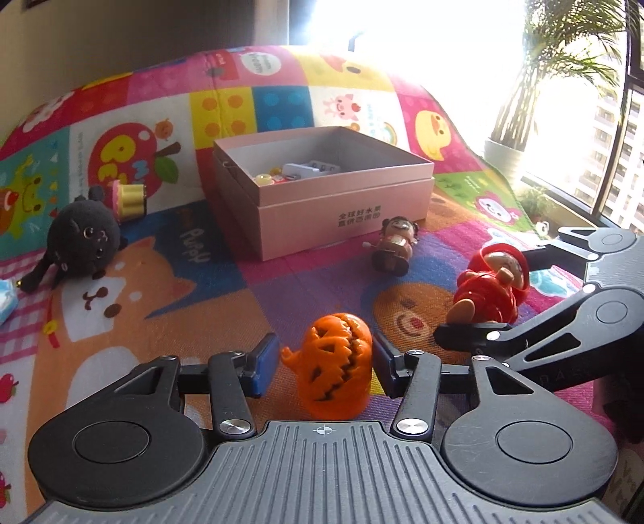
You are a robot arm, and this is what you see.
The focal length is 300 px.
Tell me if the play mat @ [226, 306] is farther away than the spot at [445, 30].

No.

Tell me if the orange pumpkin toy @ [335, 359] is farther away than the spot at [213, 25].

No.

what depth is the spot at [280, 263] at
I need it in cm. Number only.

26

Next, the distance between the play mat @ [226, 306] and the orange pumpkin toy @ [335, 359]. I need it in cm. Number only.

12

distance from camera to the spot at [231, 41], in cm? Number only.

65

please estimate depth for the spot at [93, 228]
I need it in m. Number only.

0.21

